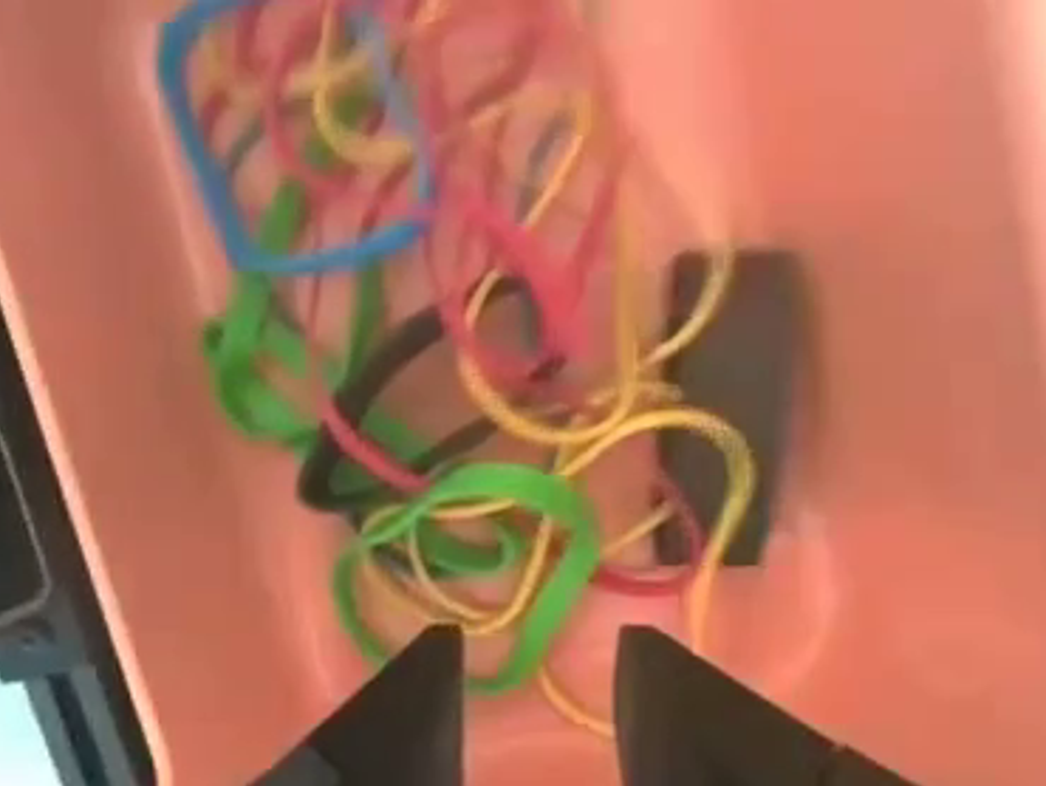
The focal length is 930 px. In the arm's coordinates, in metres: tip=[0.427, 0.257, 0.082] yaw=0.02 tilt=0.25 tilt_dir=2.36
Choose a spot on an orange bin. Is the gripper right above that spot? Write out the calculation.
Orange bin: pixel (1038, 609)
Spot straight below the gripper: (567, 543)
Gap right in the image ≈ 0.092 m
Gap up in the image ≈ -0.014 m
Image right, in the arm's axes = (cos(yaw), sin(yaw)) = (cos(0.02), sin(0.02)) = (1.000, 0.020)
Image up, in the arm's axes = (-sin(yaw), cos(yaw)) = (-0.020, 1.000)
Move = gap right * image right + gap up * image up = 0.092 * (1.000, 0.020) + (-0.014) * (-0.020, 1.000) = (0.092, -0.012) m
New position = tip + move = (0.427, 0.257) + (0.092, -0.012) = (0.519, 0.245) m
Distance to move = sqrt(0.092^2 + (-0.012)^2) = 0.093 m
Lined up (within 0.02 m)? 0.093 >= 0.02, so no
